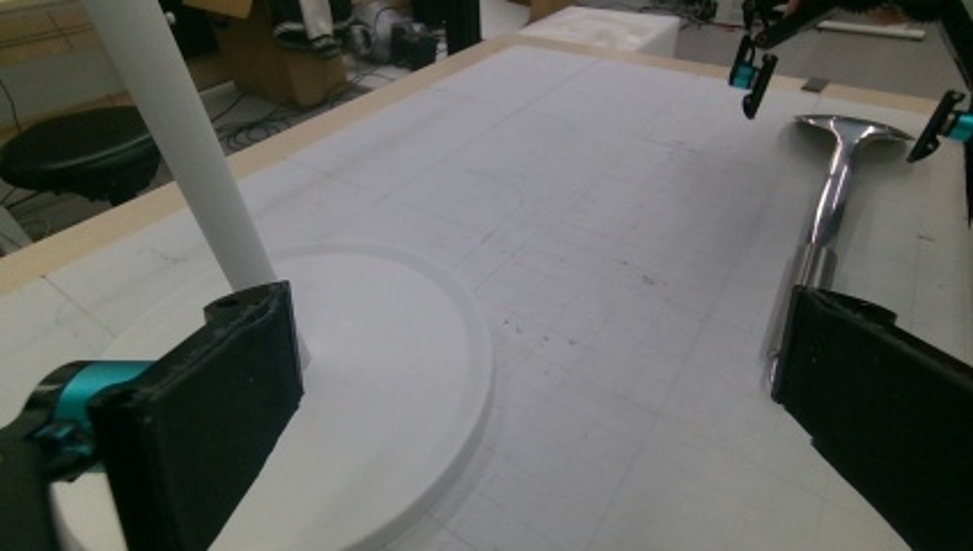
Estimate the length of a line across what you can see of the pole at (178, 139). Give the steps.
Real size ~ 1.9 cm
Edges: (159, 150), (210, 123)
Apparent size = sqrt((210 - 159)**2 + (150 - 123)**2) = 58 px
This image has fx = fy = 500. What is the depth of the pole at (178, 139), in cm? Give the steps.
Distance = focal length * real size / apparent size = 500 * 1.9 / 58 = 16.4 cm
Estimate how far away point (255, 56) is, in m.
2.062
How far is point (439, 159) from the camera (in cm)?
44.3
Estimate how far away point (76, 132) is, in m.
0.999
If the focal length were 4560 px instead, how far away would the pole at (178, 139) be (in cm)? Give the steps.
Distance = focal length * real size / apparent size = 4560 * 1.9 / 58 = 149.4 cm
